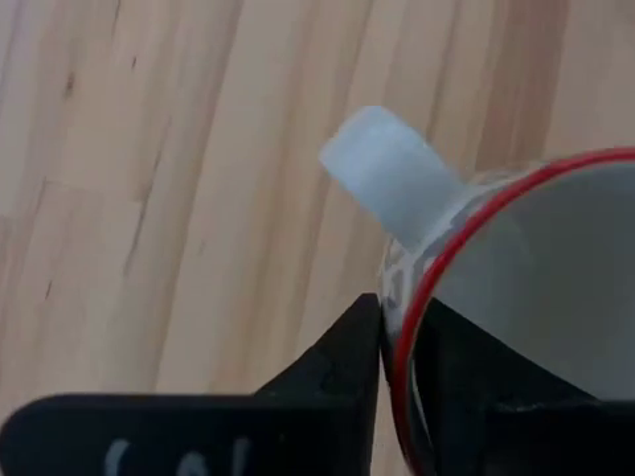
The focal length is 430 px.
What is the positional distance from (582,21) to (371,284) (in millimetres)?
152

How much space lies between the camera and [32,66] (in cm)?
20.6

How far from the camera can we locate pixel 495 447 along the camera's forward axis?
56 mm

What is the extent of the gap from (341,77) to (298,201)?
5.9 centimetres

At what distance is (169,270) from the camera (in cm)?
19.7

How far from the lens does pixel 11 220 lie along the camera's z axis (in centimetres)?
20.5

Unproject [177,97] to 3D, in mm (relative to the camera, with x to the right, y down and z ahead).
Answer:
(-62, -63, 199)

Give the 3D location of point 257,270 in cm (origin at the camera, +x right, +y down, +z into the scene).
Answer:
(-2.6, 1.4, 19.3)

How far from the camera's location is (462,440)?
0.218 ft

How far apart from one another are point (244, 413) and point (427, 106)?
0.178 meters

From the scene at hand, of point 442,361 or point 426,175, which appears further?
point 426,175

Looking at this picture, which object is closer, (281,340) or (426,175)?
(426,175)

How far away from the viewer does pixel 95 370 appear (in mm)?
199

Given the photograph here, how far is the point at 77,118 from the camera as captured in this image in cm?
20.3

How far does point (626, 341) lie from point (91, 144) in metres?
0.224

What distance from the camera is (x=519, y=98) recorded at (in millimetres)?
183

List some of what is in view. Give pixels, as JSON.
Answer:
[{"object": "handle", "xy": [386, 167]}]

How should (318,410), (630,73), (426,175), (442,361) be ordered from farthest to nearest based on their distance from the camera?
(630,73)
(426,175)
(442,361)
(318,410)
